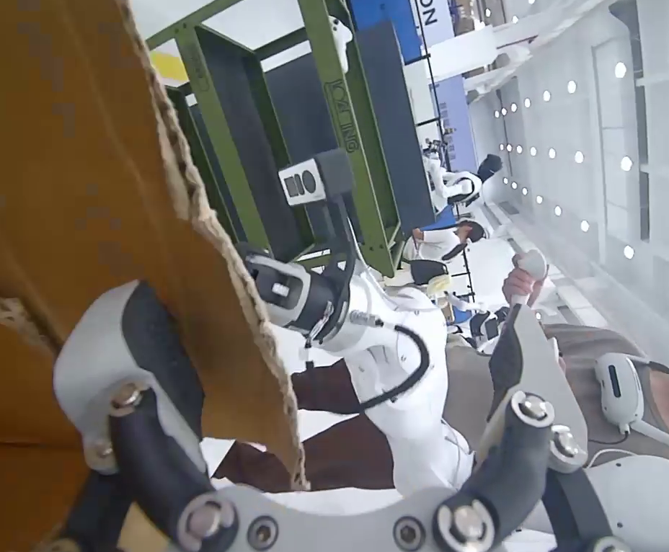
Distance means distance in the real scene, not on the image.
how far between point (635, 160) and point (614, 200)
I'd say 0.69 m.
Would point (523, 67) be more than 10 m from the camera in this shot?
no
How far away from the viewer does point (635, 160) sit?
I'd estimate 4.51 m.
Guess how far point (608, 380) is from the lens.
The depth is 0.66 m.
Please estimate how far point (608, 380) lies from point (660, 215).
Around 5.29 m.
